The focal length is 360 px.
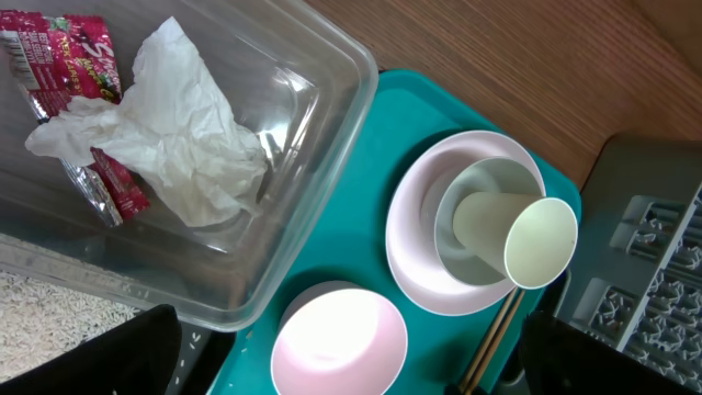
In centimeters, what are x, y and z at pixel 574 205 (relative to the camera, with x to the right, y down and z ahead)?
(25.4, 0.8, 40.5)

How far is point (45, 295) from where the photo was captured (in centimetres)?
26.2

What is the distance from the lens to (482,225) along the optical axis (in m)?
0.306

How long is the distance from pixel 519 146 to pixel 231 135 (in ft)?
0.895

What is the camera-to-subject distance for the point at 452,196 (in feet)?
1.144

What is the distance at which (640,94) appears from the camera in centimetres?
42.8

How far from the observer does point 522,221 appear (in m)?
0.281

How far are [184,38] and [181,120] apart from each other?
5.5cm

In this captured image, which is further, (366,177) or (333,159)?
(366,177)

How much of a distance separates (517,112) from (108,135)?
363mm

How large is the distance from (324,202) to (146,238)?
0.157 metres

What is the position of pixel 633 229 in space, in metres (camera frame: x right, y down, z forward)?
(0.288, 0.032, 0.361)

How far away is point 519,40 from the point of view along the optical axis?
0.358 metres

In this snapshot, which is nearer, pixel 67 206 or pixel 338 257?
pixel 67 206

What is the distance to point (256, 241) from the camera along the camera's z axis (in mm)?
302

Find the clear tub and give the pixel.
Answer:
(319, 122)

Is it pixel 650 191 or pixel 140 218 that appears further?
pixel 650 191

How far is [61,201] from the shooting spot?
0.828ft
